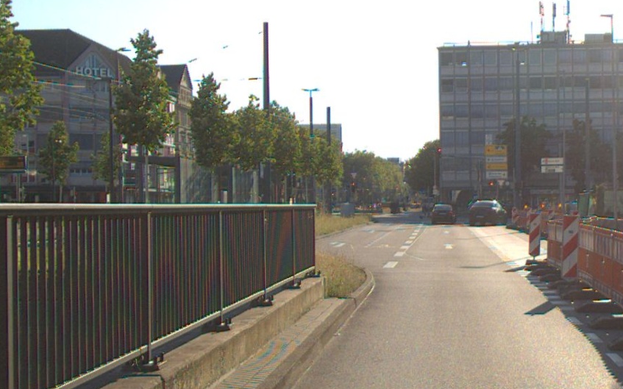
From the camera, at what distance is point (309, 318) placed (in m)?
14.3

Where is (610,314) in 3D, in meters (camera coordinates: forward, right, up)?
(15.74, 4.05, -1.55)

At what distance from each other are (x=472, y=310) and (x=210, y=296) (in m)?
7.96

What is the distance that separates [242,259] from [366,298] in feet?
25.9

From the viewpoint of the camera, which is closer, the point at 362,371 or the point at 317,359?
the point at 362,371

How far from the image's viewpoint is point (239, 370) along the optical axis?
9.79 m

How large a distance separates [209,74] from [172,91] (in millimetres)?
9397

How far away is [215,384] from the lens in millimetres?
8878

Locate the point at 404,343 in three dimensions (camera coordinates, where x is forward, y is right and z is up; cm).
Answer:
(1325, 104, -159)

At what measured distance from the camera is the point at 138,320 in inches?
297

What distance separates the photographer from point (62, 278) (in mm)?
6120

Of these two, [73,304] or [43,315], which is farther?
[73,304]

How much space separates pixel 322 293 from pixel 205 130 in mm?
26200

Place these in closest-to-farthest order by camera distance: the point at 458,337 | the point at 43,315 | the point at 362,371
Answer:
the point at 43,315 → the point at 362,371 → the point at 458,337

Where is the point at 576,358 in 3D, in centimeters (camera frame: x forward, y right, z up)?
(1179, 267, -158)

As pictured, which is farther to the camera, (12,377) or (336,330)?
(336,330)

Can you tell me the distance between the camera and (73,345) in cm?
623

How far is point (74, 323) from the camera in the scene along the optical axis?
6.29m

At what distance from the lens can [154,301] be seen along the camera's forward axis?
788 centimetres

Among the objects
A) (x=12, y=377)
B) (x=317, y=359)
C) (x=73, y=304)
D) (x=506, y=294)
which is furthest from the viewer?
(x=506, y=294)

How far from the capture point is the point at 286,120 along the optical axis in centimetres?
6307

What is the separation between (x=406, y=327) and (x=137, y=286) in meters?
7.65

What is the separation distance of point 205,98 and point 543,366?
32569 mm
